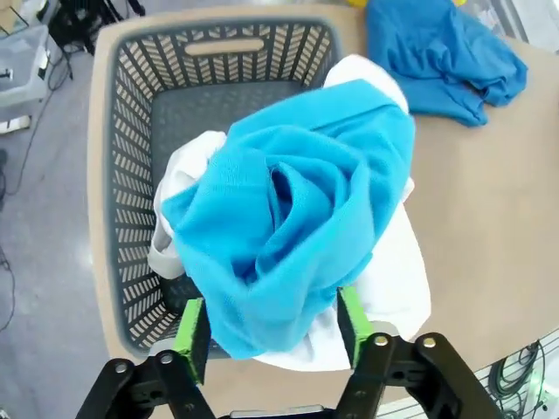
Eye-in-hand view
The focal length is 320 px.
Of the pair the white shirt at (393,271) and the point at (422,90), the one farther out is the point at (422,90).
Of the pair the point at (447,362) and the point at (54,289), the one farther out is the point at (54,289).
Of the pair the point at (156,144) and the point at (69,45), the one farther out is the point at (69,45).
Of the pair the point at (88,206) and the point at (316,346), the one farther out is the point at (88,206).
The 3D distance between the white shirt at (393,271) and the point at (69,45) comes to 1793 mm.
